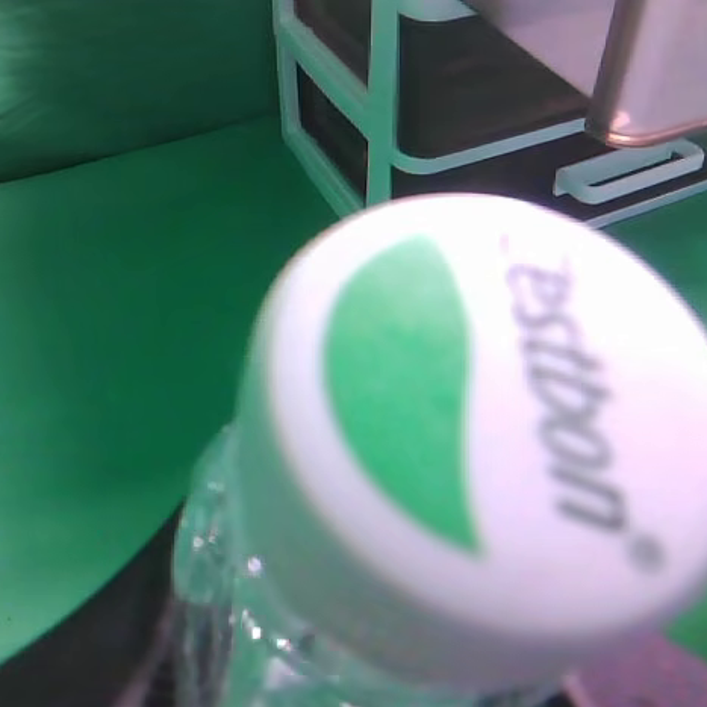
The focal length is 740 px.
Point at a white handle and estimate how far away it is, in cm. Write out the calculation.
Pixel: (586, 179)
Edge pixels: (554, 194), (700, 148)
Apparent size = sqrt((700 - 554)**2 + (194 - 148)**2) = 153 px
Physical size ~ 11.1 cm
Distance from the camera = focal length * physical size / apparent size = 740 * 11.1 / 153 = 53.7 cm
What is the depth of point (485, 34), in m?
0.408
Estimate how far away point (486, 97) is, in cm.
43.7
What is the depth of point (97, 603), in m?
0.079
